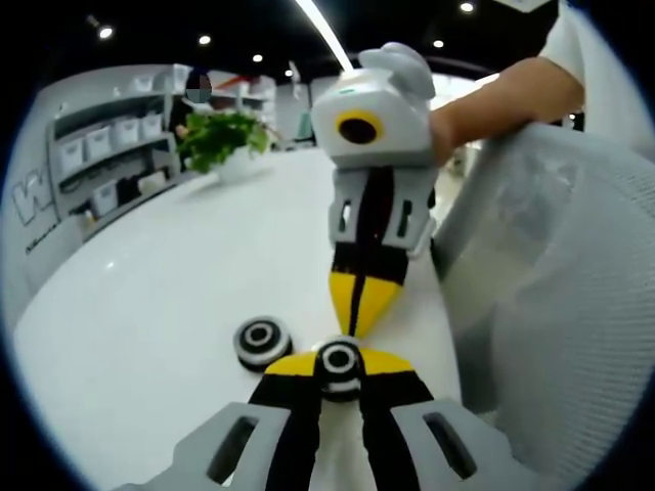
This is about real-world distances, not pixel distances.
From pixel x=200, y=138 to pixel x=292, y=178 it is 0.362 metres.
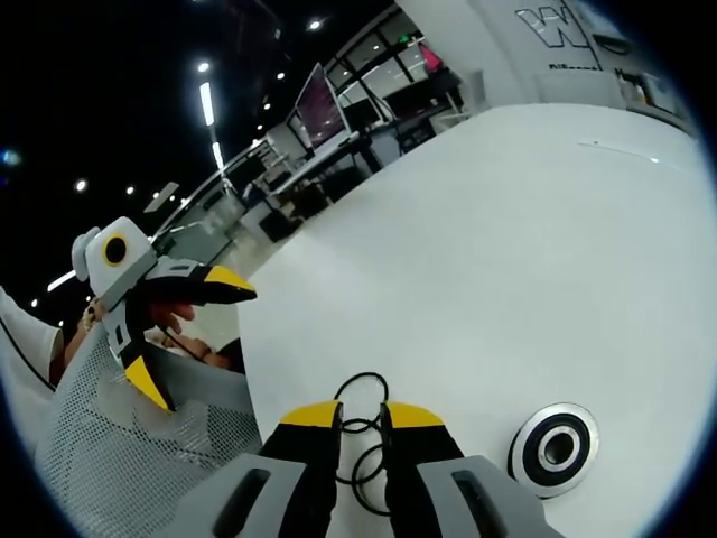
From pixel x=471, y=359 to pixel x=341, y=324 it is 0.118 metres.
